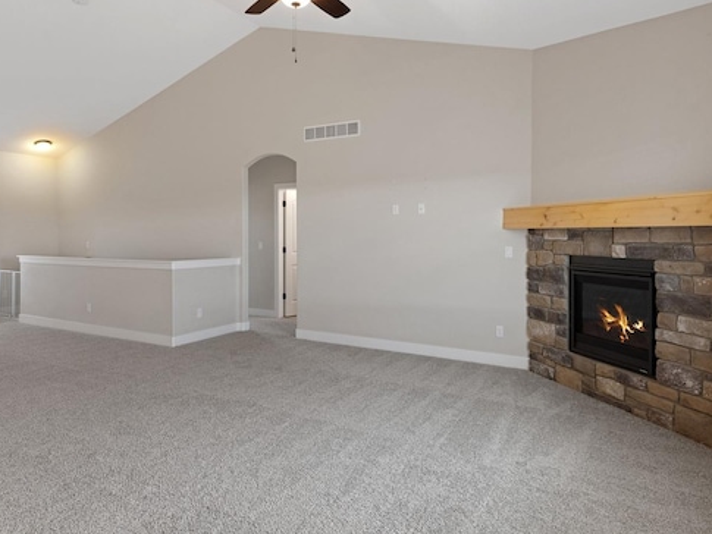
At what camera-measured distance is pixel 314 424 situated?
3436 millimetres

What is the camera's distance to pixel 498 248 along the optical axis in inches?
195

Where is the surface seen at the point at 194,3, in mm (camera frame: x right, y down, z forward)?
(-1790, -2917, 5323)

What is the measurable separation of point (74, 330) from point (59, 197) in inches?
127

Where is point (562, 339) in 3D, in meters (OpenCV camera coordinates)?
(1.77, 0.62, 4.40)

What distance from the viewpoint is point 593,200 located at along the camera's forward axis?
418 centimetres

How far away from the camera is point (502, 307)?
4961 millimetres

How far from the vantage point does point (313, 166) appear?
601cm

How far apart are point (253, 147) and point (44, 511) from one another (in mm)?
4967

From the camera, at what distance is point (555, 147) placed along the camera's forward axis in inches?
180

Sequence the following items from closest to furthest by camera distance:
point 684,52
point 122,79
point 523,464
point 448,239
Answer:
point 523,464 < point 684,52 < point 448,239 < point 122,79

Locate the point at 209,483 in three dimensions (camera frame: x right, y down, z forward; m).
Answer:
(-0.77, 1.13, 2.61)

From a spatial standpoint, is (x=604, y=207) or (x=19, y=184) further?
(x=19, y=184)

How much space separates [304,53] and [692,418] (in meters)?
5.23

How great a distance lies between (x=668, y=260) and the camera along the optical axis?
343 centimetres

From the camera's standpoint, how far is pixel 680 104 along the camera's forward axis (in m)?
3.71

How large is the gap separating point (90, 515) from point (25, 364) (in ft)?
11.1

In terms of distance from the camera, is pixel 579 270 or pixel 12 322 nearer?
pixel 579 270

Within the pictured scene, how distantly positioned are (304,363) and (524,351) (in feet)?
7.07

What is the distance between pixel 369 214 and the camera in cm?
566

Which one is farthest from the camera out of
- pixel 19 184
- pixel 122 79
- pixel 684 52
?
pixel 19 184

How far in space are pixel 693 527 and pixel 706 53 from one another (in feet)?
10.1

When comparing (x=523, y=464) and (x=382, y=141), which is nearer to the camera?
(x=523, y=464)
